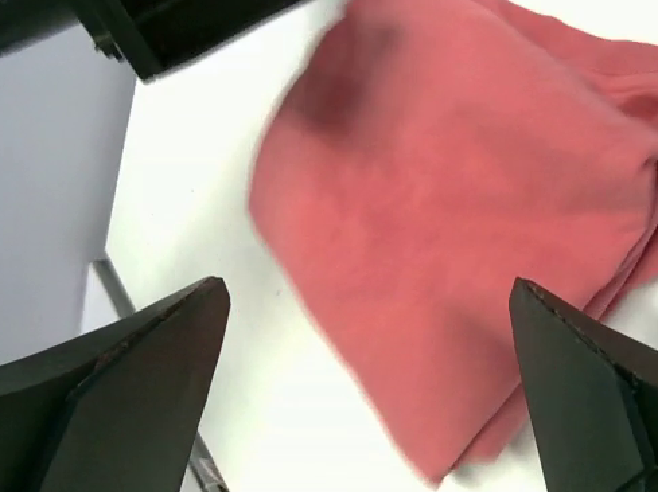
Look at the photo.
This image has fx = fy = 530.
<question>Tell me the gap between the fingertips and the fabric at (517, 178). Roughly is fine. Reply in plain English.</question>
<answer>Roughly 11 centimeters.</answer>
